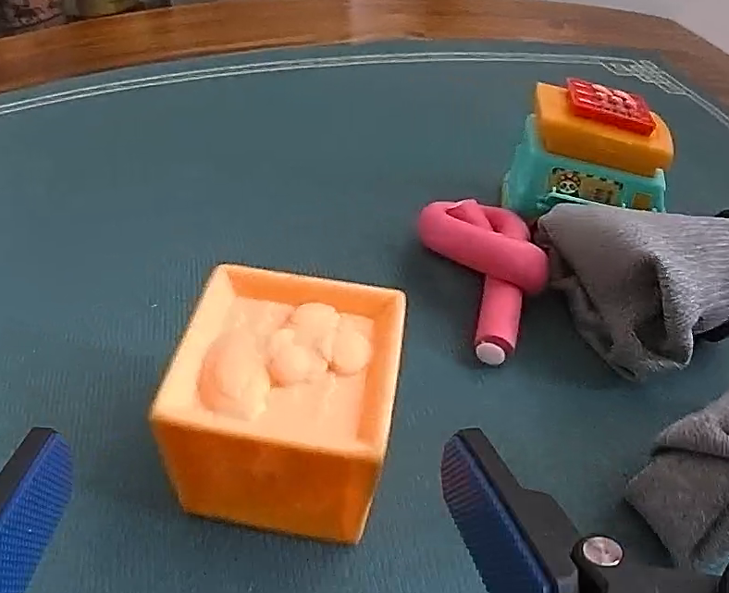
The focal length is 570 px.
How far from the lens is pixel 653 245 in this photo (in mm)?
179

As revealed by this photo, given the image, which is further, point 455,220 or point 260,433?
point 455,220

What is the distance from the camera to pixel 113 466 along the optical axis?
0.157 m

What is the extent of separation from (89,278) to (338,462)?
0.152 m

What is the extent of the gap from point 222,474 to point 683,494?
0.126 m

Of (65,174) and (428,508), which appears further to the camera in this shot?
(65,174)

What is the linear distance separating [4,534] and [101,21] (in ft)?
1.833

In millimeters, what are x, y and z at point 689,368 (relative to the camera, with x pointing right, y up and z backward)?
(138, -30, -209)

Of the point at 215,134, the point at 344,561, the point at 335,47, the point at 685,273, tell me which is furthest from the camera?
the point at 335,47

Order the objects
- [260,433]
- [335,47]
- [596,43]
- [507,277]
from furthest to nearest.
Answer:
[596,43] → [335,47] → [507,277] → [260,433]

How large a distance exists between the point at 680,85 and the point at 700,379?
0.380 metres

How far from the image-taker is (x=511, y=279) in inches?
8.17

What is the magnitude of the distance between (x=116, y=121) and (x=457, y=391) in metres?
0.263

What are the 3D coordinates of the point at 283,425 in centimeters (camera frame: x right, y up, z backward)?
(-1.7, -2.7, -11.8)

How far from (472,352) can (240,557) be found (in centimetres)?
10.9

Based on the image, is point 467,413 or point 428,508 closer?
point 428,508

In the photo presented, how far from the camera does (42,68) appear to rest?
15.36 inches

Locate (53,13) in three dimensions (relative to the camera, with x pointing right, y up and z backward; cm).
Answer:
(-71.4, 68.4, -108.4)

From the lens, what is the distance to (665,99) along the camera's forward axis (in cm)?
42.1

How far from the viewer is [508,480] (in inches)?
3.85

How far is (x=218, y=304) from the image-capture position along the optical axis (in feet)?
0.458

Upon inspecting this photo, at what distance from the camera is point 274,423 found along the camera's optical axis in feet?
0.388

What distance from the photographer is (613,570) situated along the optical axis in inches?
2.89
